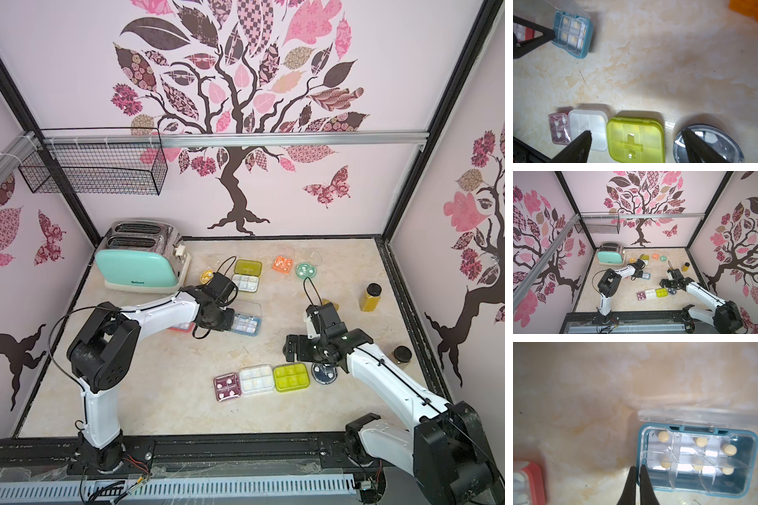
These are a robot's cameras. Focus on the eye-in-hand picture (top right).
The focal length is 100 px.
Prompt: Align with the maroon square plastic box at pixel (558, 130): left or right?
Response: Left.

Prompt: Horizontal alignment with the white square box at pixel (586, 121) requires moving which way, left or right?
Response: Left.

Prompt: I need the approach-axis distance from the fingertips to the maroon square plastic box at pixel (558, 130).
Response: About 88 millimetres.

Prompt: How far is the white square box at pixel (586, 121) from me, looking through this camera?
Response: About 185 millimetres.

